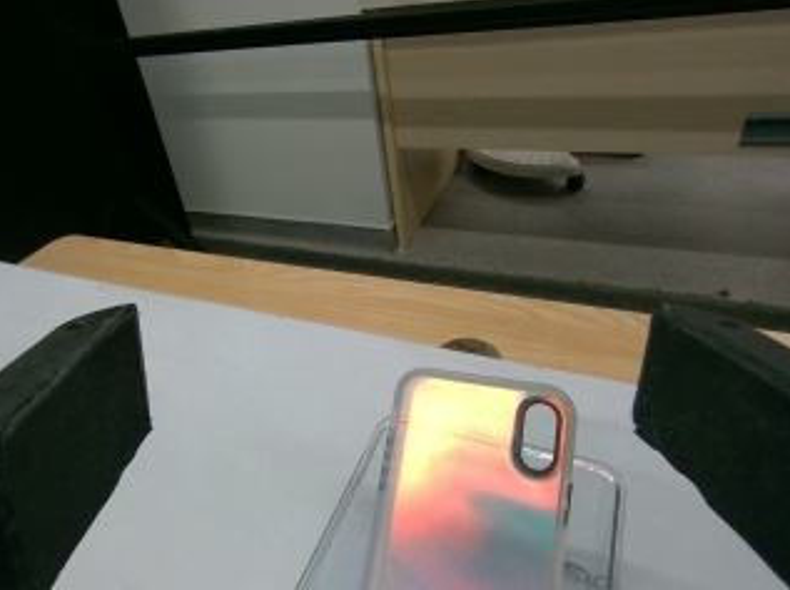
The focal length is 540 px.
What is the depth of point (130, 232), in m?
1.627
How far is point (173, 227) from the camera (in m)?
1.653
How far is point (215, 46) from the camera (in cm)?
115.3
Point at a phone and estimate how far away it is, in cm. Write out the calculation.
Pixel: (469, 526)
Edges: (382, 478), (568, 495)
Size in the image = sqrt((568 - 382)^2 + (495 - 478)^2) = 187 px
Actual size: about 7.1 cm
Depth = focal length * actual size / size in the image = 540 * 7.1 / 187 = 20.5 cm
